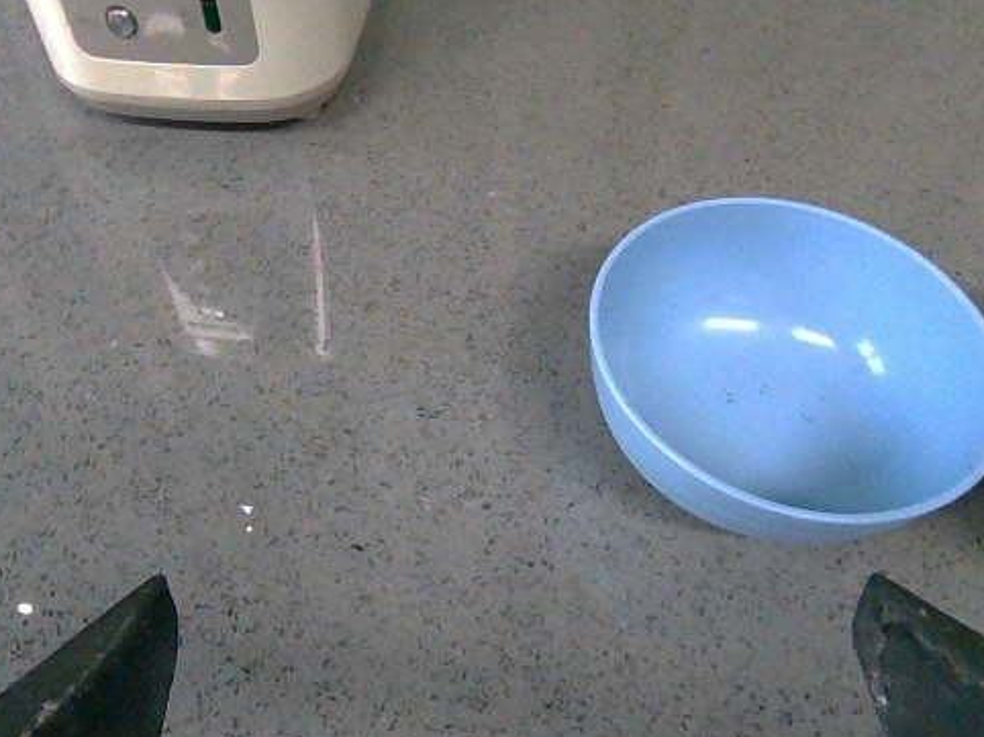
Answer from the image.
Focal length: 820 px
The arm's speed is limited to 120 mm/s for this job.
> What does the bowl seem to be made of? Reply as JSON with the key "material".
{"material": "plastic"}
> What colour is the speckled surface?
The speckled surface is grey.
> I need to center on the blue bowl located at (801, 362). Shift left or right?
Pretty sure it's right.
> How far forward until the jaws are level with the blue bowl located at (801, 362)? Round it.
Around 21 cm to go.
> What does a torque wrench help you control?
It helps you control how tightly a bolt or nut is fastened.
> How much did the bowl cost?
I can't tell the bowl's price from the photo.
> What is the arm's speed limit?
120 mm/s
